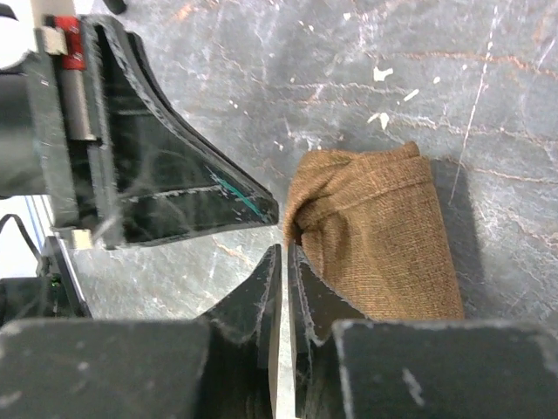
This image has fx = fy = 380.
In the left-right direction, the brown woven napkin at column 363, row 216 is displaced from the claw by 4 centimetres to the right.
